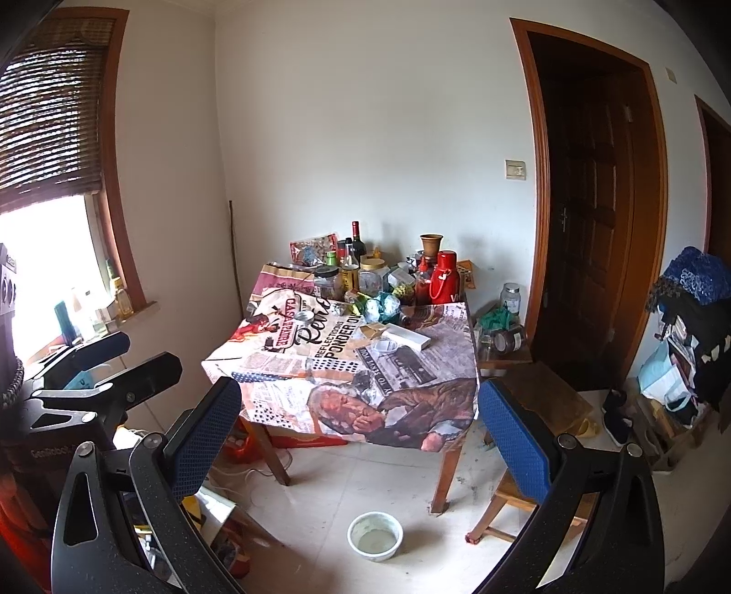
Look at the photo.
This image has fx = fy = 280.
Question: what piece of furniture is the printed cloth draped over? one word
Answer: Table

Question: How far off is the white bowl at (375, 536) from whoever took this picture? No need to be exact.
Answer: The white bowl at (375, 536) is at a depth of 81cm.

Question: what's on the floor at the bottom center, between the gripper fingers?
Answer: It's a round, pale bowl or basin.

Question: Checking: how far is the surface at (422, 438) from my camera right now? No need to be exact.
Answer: The distance between the lens and the surface at (422, 438) is 64cm.

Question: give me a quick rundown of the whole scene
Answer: It's a room with plain light walls, a window with a woven blind on the left and a dark wooden door on the right. In the middle, a table with a printed cloth holds jars, bottles and a red flask, with a wooden stool beside it. Clothes and shoes are piled up at the far right, and black gripper arms with blue pads stick into the foreground.

